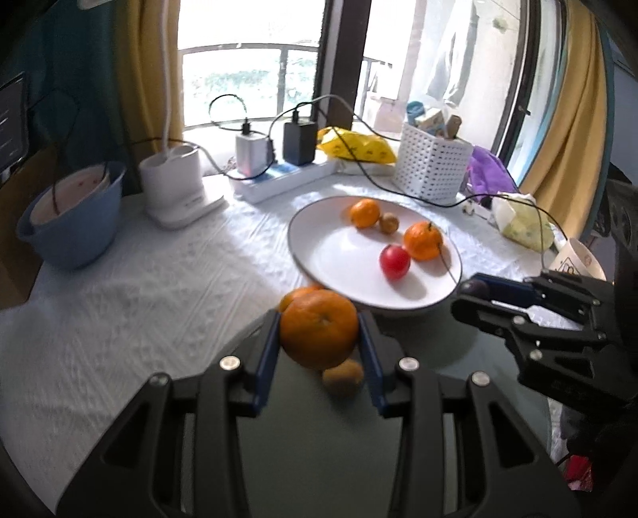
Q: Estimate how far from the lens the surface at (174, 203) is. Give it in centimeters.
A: 27.6 cm
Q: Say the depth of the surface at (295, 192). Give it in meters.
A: 0.345 m
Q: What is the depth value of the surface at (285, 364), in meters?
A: 0.160 m
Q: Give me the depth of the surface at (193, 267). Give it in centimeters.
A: 21.8 cm
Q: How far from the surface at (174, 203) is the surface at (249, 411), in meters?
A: 0.293 m
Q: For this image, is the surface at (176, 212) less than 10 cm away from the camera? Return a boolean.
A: False
